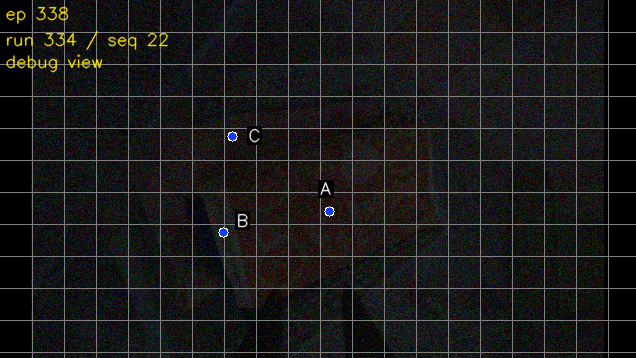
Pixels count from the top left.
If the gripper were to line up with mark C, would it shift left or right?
My answer: left.
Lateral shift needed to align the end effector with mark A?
My estimate is 2.2 centimeters to the right.
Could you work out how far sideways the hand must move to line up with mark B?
From here, 8.2 centimeters to the left.
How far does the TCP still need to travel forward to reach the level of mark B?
Around 9.1 centimeters to go.
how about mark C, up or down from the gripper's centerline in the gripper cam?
In the picture, up.
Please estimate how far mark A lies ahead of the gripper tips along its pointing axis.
Mark A is 13.3 centimeters ahead.
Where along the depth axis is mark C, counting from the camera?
It's 23.9 centimeters away.
